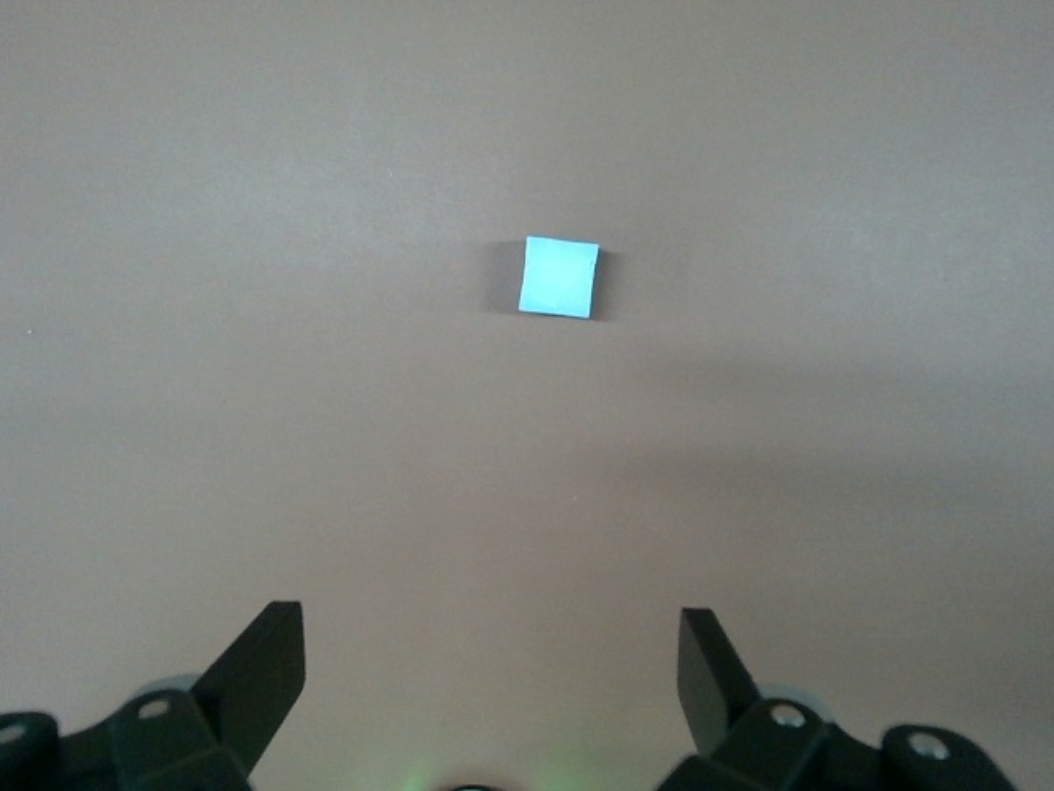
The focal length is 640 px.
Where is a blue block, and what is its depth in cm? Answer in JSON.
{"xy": [562, 267], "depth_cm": 53.1}
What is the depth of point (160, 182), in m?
0.59
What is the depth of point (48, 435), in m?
0.64
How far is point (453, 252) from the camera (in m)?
0.59
